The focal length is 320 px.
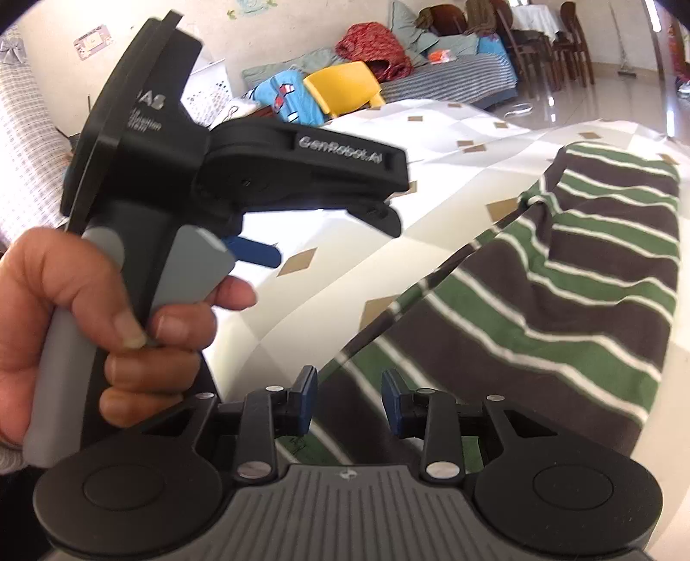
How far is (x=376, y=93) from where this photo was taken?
3.222ft

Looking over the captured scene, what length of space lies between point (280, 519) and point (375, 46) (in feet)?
5.749

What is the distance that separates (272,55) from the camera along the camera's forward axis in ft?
4.334

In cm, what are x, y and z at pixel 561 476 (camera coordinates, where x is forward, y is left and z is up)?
(4.7, -4.3, -3.6)

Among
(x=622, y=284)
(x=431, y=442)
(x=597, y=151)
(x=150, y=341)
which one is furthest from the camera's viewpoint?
(x=597, y=151)

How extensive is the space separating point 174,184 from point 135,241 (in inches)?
1.03

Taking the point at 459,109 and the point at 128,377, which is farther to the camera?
the point at 459,109

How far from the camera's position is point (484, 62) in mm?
1393

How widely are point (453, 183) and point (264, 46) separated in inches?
62.30

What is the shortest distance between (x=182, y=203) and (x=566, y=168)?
36.8cm

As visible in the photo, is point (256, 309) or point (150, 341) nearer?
point (150, 341)

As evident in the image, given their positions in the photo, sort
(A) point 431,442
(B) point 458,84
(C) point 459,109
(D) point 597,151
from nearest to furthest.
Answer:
1. (A) point 431,442
2. (D) point 597,151
3. (C) point 459,109
4. (B) point 458,84

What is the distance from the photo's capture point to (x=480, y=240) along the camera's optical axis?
0.264 meters

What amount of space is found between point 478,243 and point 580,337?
12.7 cm

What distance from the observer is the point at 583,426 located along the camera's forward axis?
0.125 m

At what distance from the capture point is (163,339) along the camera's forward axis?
0.108 metres

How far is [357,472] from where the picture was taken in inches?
2.22

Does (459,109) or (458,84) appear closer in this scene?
(459,109)

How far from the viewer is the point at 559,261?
0.212 m

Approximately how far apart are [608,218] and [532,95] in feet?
7.645

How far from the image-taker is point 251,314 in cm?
33.1

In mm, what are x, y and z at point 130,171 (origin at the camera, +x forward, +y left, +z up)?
(88, 76, 45)

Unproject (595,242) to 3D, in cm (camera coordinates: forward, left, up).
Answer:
(20.4, -20.5, 4.7)
